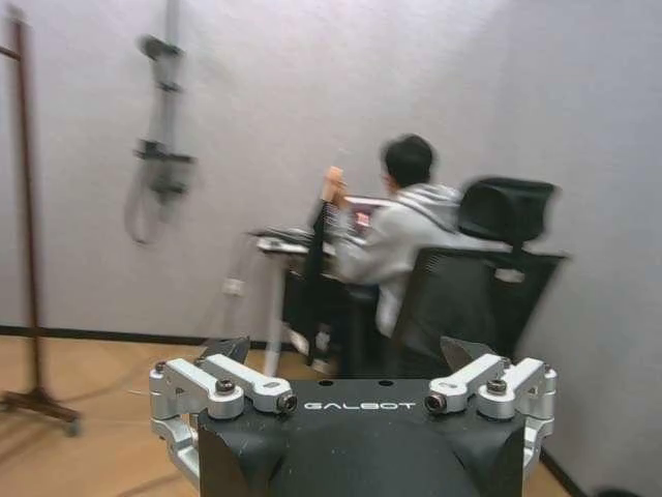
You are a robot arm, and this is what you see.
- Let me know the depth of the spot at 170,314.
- 245.5 centimetres.
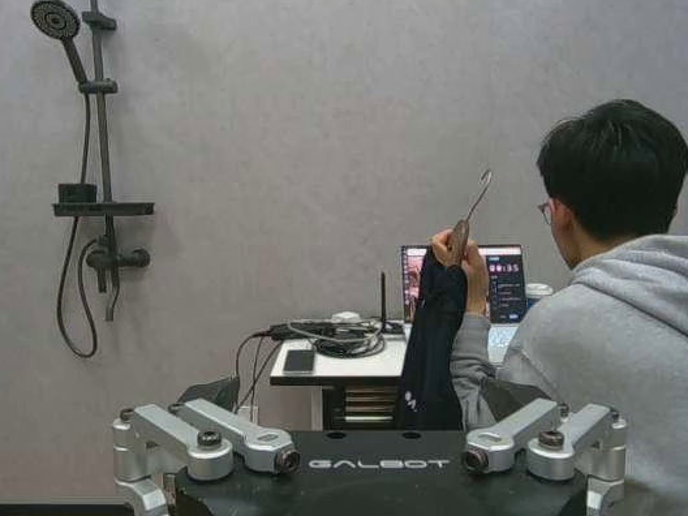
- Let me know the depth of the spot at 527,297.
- 149.0 centimetres.
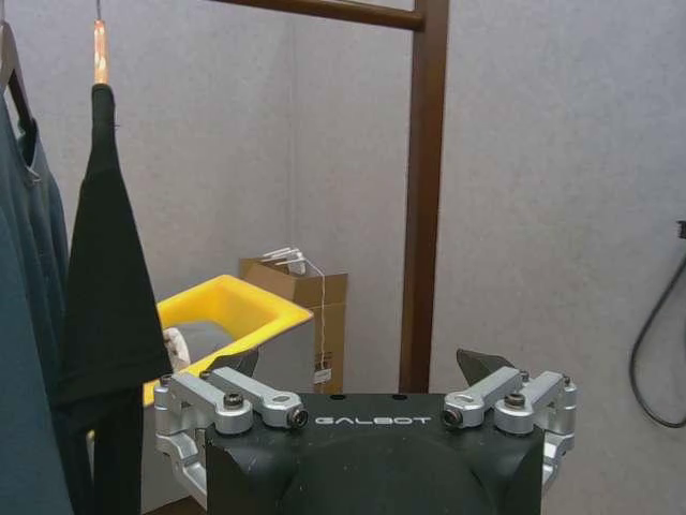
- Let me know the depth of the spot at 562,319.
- 127.3 centimetres.
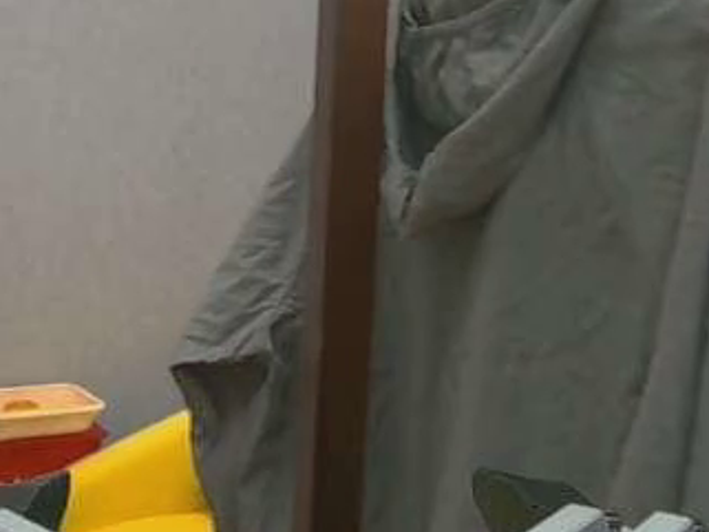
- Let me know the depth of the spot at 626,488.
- 41.0 centimetres.
